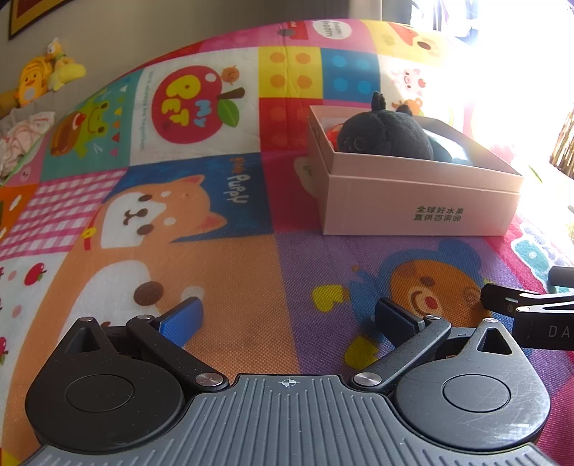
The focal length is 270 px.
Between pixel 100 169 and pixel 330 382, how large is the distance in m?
0.428

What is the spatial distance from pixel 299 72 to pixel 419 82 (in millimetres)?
219

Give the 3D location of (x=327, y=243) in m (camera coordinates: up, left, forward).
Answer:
(-0.005, -0.030, 0.204)

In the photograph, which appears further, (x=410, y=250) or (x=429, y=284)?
(x=410, y=250)

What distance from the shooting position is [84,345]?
0.072m

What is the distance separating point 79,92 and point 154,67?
0.838 metres

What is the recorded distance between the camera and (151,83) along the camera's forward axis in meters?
0.335

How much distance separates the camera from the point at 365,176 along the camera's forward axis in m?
0.180

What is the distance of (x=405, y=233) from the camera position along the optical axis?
207mm

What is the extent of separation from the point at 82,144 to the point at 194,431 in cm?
46.1

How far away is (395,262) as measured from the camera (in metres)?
0.187

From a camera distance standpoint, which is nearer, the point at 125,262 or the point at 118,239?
the point at 125,262

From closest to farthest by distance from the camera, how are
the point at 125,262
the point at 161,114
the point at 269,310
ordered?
the point at 269,310 < the point at 125,262 < the point at 161,114

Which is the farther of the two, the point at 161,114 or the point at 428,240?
the point at 161,114

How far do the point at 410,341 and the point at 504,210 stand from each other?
0.209 metres

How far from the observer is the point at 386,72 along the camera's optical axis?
370 mm

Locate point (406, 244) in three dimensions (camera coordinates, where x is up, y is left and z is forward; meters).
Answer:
(-0.007, -0.096, 0.203)

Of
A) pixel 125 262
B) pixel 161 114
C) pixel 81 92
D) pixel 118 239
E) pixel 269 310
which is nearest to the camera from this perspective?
pixel 269 310

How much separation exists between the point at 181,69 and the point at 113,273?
1.109 feet

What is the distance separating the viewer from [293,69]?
1.169ft

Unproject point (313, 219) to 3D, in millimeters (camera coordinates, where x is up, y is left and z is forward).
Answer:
(15, -22, 231)

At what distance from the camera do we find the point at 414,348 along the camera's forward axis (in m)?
0.074

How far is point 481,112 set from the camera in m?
0.411
